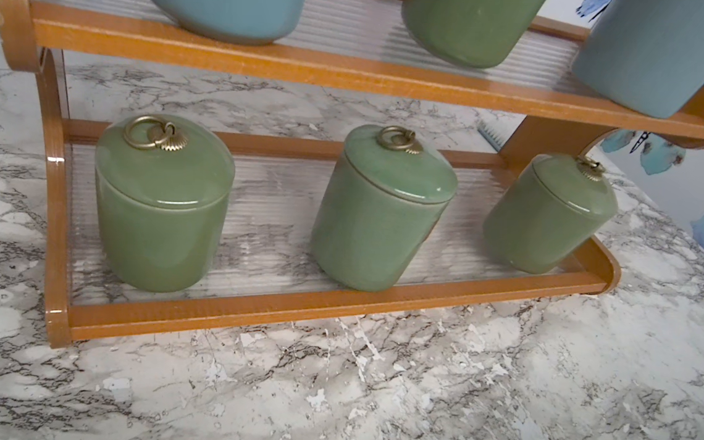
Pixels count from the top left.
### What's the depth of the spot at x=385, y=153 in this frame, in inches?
10.9 inches

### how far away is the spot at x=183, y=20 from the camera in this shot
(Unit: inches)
6.8 inches

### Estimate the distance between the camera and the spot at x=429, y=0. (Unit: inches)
10.7 inches

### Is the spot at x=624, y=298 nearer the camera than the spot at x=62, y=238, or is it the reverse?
The spot at x=62, y=238

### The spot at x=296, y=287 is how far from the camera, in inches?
12.3 inches

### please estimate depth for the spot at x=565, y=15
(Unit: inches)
30.9 inches

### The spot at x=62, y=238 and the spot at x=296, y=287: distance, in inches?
6.4 inches

